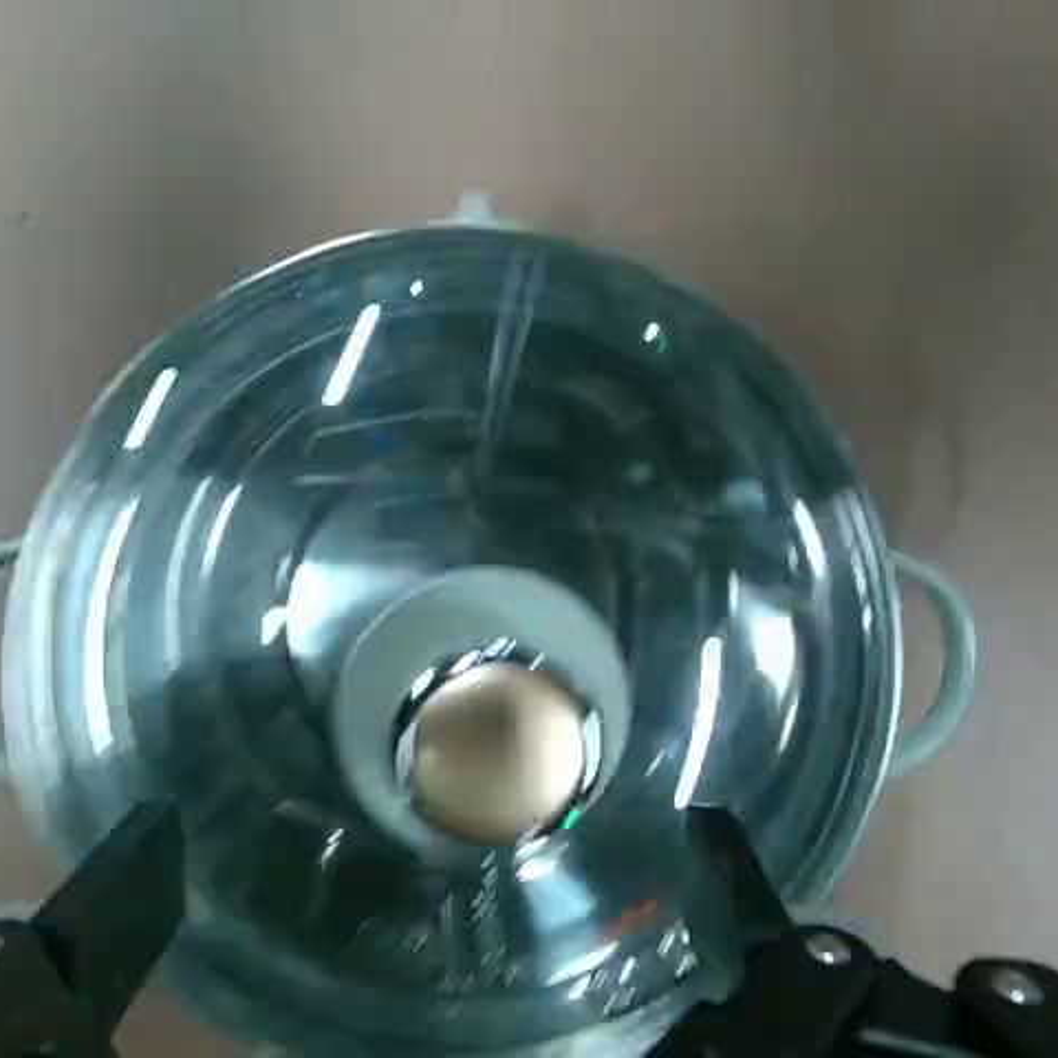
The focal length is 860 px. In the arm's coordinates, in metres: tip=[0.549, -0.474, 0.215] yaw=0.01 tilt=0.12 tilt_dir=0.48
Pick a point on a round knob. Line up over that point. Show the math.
Round knob: at (492, 746)
Going straight down, the gripper lands at: (435, 774)
Error right in the image ~ 0.012 m
Error up in the image ~ 0.006 m
Image right, in the arm's axes = (cos(yaw), sin(yaw)) = (cos(0.01), sin(0.01)) = (1.000, 0.010)
Image up, in the arm's axes = (-sin(yaw), cos(yaw)) = (-0.010, 1.000)
Move = error right * image right + error up * image up = 0.012 * (1.000, 0.010) + 0.006 * (-0.010, 1.000) = (0.012, 0.006) m
Goal = tip + move = (0.549, -0.474) + (0.012, 0.006) = (0.561, -0.468) m
Length of the move = sqrt(0.012**2 + 0.006**2) = 0.013 m
Lined up already (within 0.02 m)? 0.013 < 0.02, so yes
